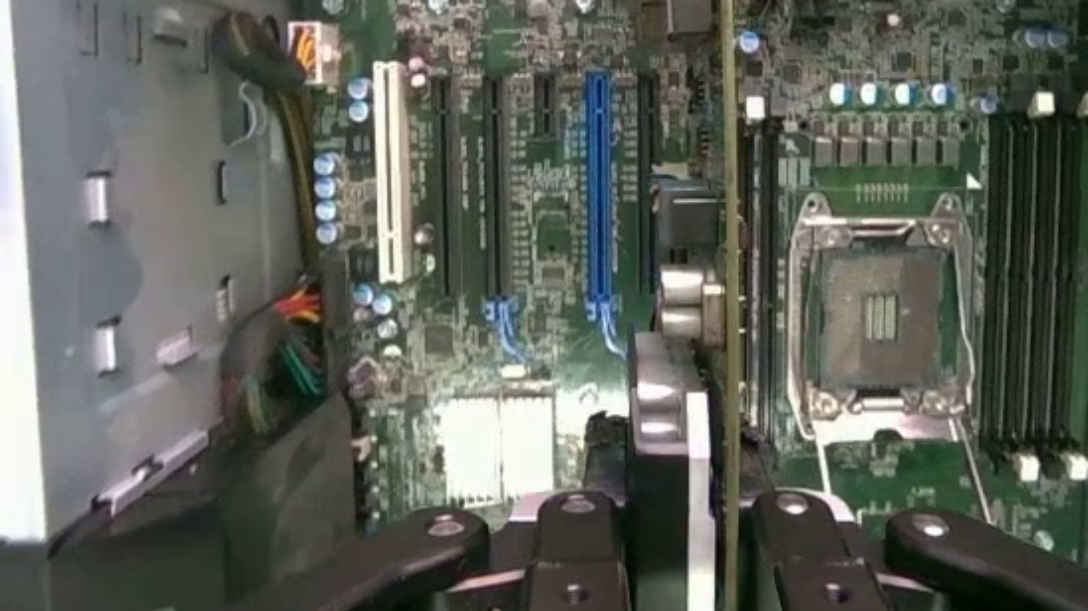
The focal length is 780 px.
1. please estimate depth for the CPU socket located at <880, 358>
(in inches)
12.7 in.
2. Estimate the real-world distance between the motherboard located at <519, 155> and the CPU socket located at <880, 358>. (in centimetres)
17.0 cm.
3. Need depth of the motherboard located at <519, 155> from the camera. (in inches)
12.4 in.
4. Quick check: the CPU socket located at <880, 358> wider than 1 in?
Yes.
